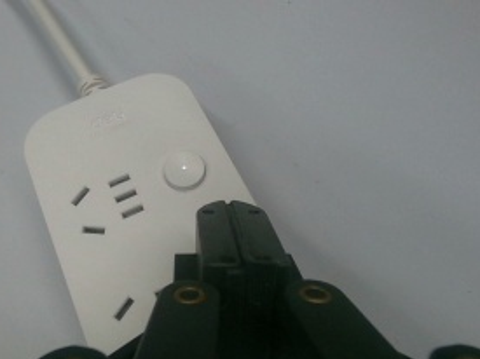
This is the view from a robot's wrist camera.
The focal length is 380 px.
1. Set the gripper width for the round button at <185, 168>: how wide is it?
About 0.5 inches
